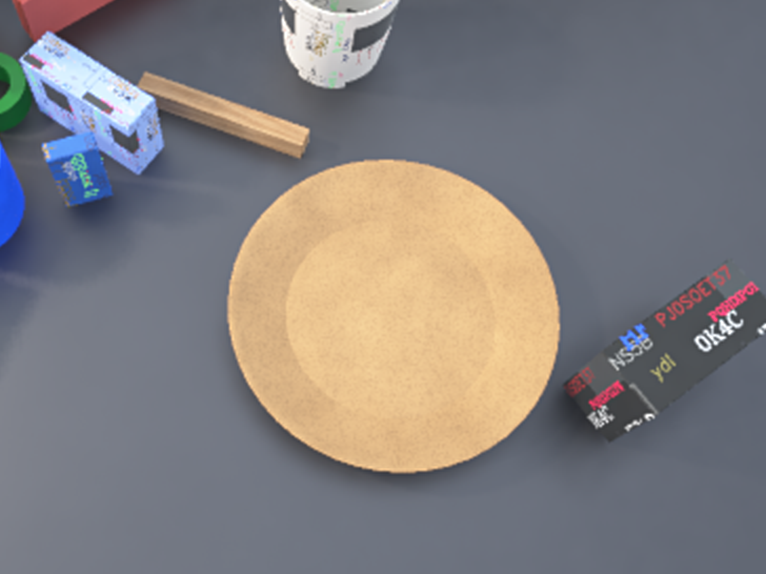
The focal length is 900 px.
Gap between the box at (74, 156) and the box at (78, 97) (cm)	1.4
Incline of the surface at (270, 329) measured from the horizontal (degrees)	27
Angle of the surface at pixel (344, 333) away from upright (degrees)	90
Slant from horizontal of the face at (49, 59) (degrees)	1
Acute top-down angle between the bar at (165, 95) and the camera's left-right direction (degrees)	19
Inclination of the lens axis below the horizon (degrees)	67
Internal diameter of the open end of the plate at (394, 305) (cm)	19.4
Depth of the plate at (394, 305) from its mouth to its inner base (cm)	1.7
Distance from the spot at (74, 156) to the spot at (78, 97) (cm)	4.0
